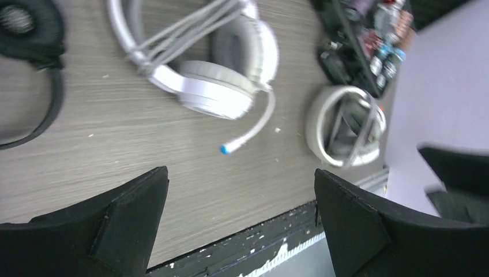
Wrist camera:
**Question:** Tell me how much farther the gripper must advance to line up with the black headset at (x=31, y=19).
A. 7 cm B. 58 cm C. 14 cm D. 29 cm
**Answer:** C

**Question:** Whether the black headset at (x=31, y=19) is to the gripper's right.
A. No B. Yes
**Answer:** A

